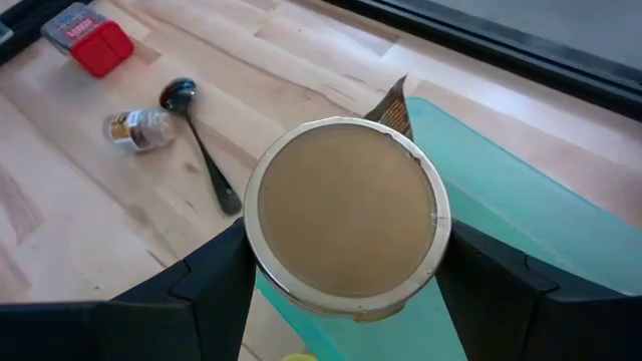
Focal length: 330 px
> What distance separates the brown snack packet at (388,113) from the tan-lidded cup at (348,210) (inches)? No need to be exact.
That's roughly 6 inches.
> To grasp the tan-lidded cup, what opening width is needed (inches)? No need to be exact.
Just about 2 inches.
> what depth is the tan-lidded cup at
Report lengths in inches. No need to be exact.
It's roughly 4 inches from the lens.
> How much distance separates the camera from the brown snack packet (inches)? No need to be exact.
9 inches from the camera.
